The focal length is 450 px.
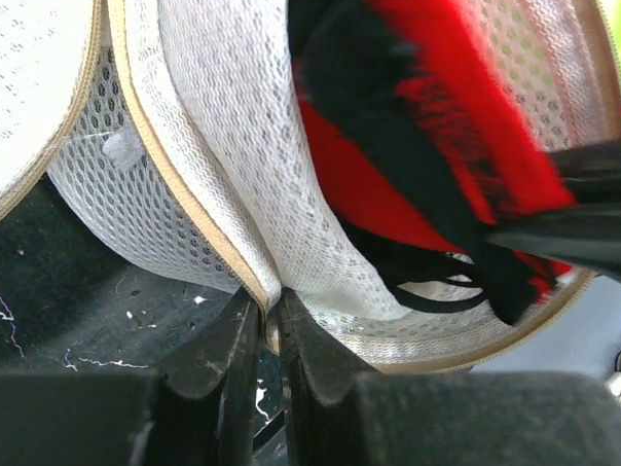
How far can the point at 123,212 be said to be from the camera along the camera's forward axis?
14.6 centimetres

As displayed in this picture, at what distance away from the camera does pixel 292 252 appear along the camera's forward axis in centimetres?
11.6

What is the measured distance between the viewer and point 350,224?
125 mm

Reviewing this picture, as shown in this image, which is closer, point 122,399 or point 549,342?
point 122,399

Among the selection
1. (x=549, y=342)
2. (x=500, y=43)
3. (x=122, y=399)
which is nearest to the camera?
(x=122, y=399)

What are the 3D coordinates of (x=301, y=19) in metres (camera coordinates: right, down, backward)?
(-0.002, -0.042, -0.087)

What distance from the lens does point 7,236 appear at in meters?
0.156

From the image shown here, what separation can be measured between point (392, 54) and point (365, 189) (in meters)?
0.037

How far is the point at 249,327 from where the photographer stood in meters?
0.108

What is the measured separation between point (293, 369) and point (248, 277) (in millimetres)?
39

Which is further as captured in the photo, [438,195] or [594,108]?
[594,108]

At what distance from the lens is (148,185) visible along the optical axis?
13.3 centimetres

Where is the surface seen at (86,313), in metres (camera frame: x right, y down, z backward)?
(-0.095, 0.034, -0.180)

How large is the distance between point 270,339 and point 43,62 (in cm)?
9.4

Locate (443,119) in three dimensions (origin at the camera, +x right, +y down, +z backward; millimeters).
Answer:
(25, -21, -86)

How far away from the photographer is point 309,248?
0.371ft

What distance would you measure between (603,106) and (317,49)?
10.4cm

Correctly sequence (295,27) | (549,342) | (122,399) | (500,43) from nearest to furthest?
(122,399)
(295,27)
(500,43)
(549,342)

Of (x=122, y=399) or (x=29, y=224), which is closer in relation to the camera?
(x=122, y=399)

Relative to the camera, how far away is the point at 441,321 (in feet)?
0.508

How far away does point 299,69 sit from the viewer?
9.2 cm

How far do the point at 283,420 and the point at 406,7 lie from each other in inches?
9.85

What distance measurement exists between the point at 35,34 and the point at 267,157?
0.209 ft
